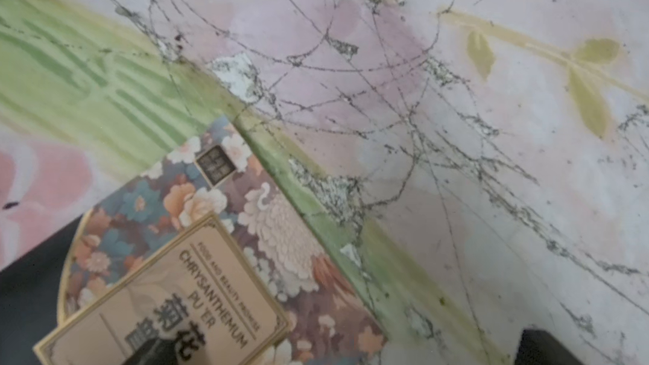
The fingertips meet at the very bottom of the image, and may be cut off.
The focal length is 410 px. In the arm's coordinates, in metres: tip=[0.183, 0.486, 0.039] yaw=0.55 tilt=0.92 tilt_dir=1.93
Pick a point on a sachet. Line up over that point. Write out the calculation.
Sachet: pixel (208, 271)
Spot straight below the gripper: (327, 351)
Error right in the image ≈ -0.035 m
Error up in the image ≈ 0.019 m
Image right, in the arm's axes = (cos(yaw), sin(yaw)) = (cos(0.55), sin(0.55)) = (0.853, 0.523)
Image up, in the arm's axes = (-sin(yaw), cos(yaw)) = (-0.523, 0.853)
Move = error right × image right + error up × image up = -0.035 × (0.853, 0.523) + 0.019 × (-0.523, 0.853) = (-0.040, -0.002) m
Target = tip + move = (0.183, 0.486) + (-0.040, -0.002) = (0.143, 0.484) m
Length of the move = √((-0.040)² + (-0.002)²) = 0.040 m
Lined up to begin with (within 0.02 m)? 0.040 ≥ 0.02, so no
